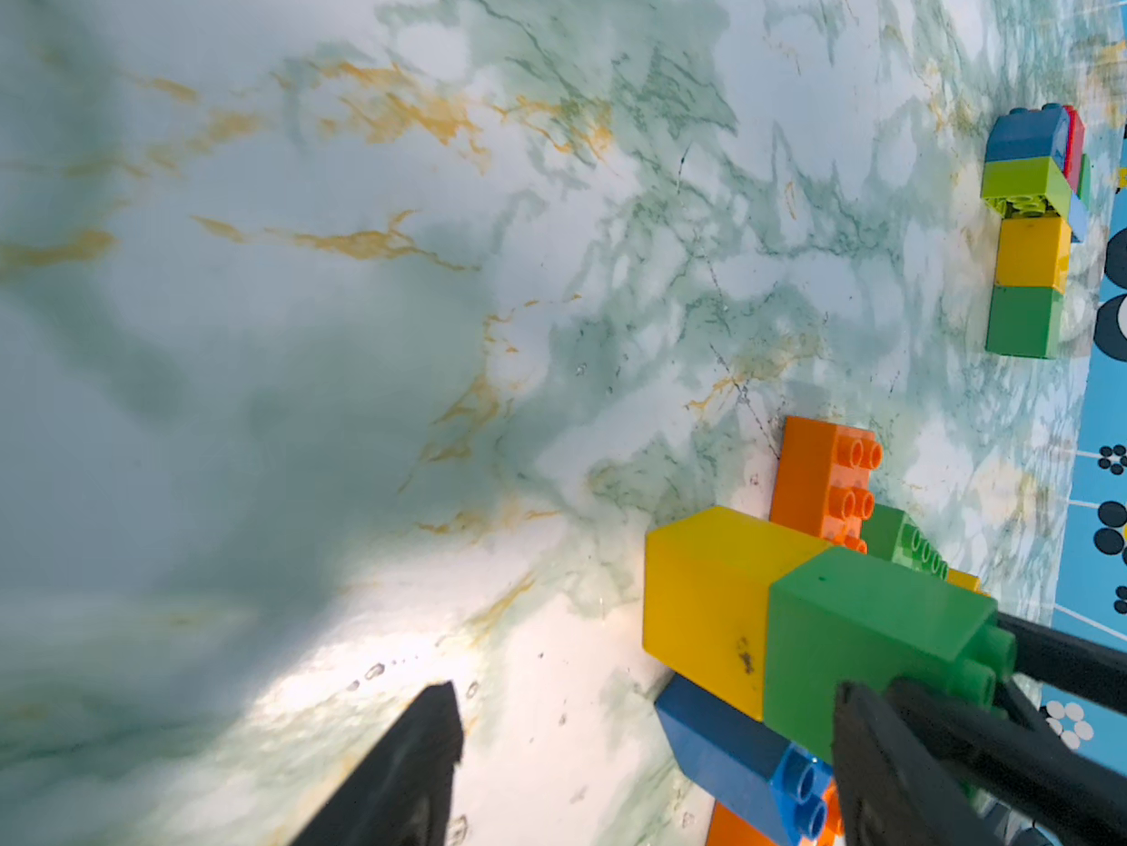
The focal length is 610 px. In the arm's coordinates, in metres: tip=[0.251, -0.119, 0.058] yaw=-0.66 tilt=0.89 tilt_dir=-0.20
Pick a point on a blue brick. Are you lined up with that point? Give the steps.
Blue brick: pixel (725, 738)
Spot straight below the gripper: (464, 614)
Error right in the image ≈ 0.062 m
Error up in the image ≈ -0.048 m
Image right, in the arm's axes = (cos(yaw), sin(yaw)) = (cos(-0.66), sin(-0.66)) = (0.790, -0.613)
Image up, in the arm's axes = (-sin(yaw), cos(yaw)) = (0.613, 0.790)
Move = error right × image right + error up × image up = 0.062 × (0.790, -0.613) + (-0.048) × (0.613, 0.790) = (0.020, -0.076) m
Goal = tip + move = (0.251, -0.119) + (0.020, -0.076) = (0.271, -0.195) m
Distance to move = √(0.020² + (-0.076)²) = 0.079 m
Lined up (within 0.02 m)? 0.079 ≥ 0.02, so no
